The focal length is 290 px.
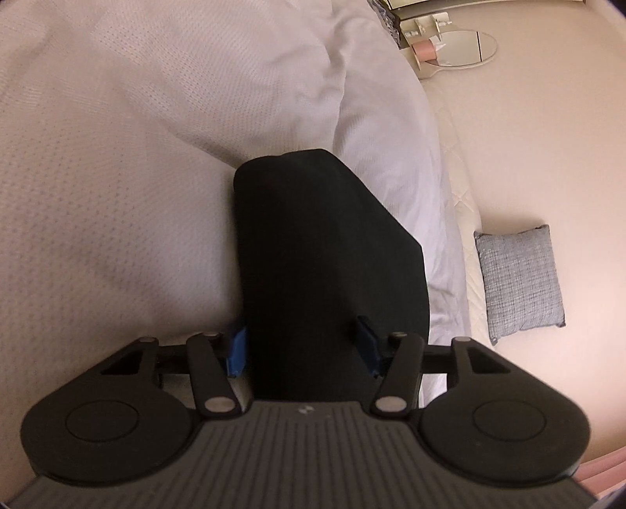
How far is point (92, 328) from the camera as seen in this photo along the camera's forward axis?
76 millimetres

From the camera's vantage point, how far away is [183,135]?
13.0cm

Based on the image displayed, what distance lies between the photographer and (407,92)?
453 millimetres

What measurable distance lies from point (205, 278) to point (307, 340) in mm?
56

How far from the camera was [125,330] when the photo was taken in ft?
0.29

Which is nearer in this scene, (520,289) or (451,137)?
(520,289)

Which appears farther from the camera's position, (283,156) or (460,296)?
(460,296)

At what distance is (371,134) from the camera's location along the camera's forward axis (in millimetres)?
337

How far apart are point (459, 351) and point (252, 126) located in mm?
174

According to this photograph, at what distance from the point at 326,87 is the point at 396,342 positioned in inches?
11.30

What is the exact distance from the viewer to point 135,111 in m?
0.10

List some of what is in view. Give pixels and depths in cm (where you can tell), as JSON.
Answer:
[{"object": "grey cushion", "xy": [518, 280], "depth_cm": 84.7}, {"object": "white duvet", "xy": [137, 157], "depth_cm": 10.0}, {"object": "black garment", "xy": [325, 251], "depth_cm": 15.5}, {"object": "small oval mirror", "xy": [468, 49]}]

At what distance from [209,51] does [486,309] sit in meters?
1.06

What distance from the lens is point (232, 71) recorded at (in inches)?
6.40

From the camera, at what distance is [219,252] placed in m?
0.14

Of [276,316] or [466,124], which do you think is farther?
[466,124]

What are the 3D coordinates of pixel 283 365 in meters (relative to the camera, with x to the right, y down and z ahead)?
(-0.013, 0.053, 0.128)

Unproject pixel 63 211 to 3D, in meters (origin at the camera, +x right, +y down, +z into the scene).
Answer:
(-0.080, -0.013, 0.069)
